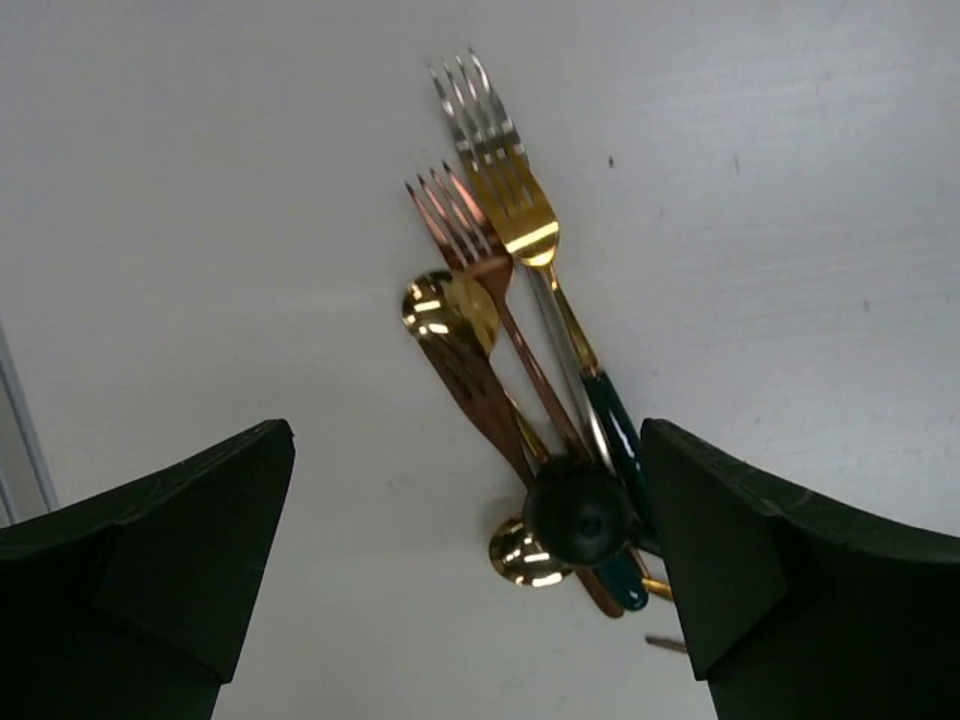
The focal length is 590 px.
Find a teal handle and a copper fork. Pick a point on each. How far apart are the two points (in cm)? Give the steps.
Teal handle: pixel (618, 573), depth ≈ 27.0 cm
Copper fork: pixel (471, 248), depth ≈ 25.6 cm
Difference in the image plane ≈ 16.2 cm
Depth difference = 27.0 − 25.6 = 1.4 cm
Distance = √(difference in the image plane² + depth difference²) = √(16.2² + 1.4²) = 16.3 cm
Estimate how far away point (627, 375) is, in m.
0.263
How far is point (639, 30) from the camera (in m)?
0.229
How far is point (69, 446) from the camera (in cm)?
32.0
